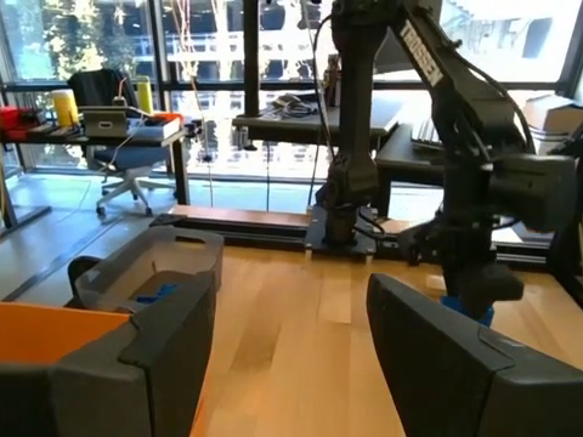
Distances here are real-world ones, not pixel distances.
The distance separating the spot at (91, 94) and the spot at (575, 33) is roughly 3.6 meters.
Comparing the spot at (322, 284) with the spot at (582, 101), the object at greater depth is the spot at (582, 101).
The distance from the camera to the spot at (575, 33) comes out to 3.1 meters.
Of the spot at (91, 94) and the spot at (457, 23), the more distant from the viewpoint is the spot at (457, 23).
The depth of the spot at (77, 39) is 3.3 meters.
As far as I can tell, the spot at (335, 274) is 0.7 meters from the camera.
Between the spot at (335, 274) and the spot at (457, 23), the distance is 3.2 meters.
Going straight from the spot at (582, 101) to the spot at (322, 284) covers 3.4 meters.
